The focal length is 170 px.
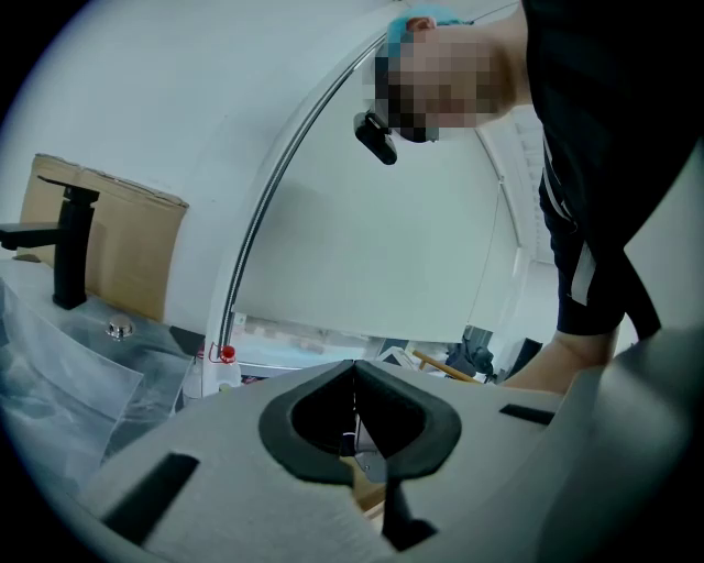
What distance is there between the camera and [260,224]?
0.447 metres

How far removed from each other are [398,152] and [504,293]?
269.9 centimetres

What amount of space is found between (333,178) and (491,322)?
261.6 cm

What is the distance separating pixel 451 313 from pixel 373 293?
31.44 inches

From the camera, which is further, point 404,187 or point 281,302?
point 404,187

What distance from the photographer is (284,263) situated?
506 millimetres

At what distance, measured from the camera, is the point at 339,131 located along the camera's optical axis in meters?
0.494

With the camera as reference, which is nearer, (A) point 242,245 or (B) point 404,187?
(A) point 242,245

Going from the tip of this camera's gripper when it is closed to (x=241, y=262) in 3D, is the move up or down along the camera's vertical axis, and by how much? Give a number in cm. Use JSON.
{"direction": "up", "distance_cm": 10.9}

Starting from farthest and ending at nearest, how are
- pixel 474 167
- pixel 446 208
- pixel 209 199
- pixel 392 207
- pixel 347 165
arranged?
pixel 474 167 > pixel 446 208 > pixel 392 207 > pixel 347 165 > pixel 209 199

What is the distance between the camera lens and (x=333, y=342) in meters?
1.053

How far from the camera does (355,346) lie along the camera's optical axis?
3.670ft

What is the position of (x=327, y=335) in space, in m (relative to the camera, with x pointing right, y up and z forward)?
(-0.152, -0.354, 1.019)

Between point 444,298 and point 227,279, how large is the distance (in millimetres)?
1160

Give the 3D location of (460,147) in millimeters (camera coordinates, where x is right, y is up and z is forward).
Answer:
(801, 976, 888)

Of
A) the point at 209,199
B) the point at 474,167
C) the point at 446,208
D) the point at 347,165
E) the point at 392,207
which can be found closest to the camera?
the point at 209,199

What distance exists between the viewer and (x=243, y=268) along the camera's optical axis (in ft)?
1.477

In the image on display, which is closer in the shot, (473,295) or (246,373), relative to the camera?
(246,373)

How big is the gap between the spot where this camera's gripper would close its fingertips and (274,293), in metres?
0.473

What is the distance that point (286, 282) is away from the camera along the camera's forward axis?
52.0cm

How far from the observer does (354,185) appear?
1.869 ft

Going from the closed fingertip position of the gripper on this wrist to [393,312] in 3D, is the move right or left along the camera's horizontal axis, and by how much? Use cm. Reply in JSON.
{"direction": "right", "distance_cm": 19.8}

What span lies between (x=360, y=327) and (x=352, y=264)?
0.276 metres

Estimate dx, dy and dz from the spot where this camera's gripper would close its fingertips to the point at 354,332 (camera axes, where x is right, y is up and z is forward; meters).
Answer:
(0.008, -0.171, 0.583)

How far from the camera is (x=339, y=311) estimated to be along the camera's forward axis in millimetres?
637

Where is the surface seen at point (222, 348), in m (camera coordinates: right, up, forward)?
(-0.324, -0.171, 0.341)

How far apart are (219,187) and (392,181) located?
0.664 meters
